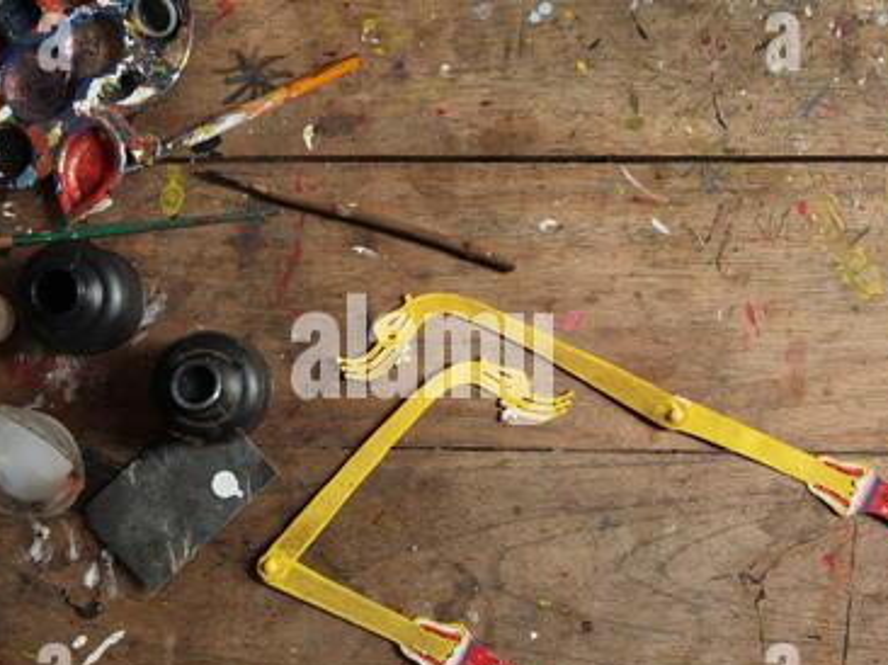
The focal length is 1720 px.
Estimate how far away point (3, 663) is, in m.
0.852
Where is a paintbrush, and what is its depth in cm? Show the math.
Location: (365, 222)
Opposite edges: (195, 173), (515, 265)
Span in pixels = √((515 − 195)² + (265 − 173)²) = 333 px
True span ≈ 16.4 cm
Depth = focal length × true span ÷ span in pixels = 1720 × 16.4 ÷ 333 = 84.7 cm
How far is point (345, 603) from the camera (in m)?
0.845
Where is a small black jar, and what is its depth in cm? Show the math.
Location: (81, 299)
Opposite edges: (20, 282), (144, 314)
Span in pixels = √((144 − 20)² + (314 − 282)²) = 128 px
True span ≈ 6.1 cm
Depth = focal length × true span ÷ span in pixels = 1720 × 6.1 ÷ 128 = 82.0 cm
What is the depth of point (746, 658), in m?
0.845
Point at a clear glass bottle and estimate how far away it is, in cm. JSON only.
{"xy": [8, 457], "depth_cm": 81.4}
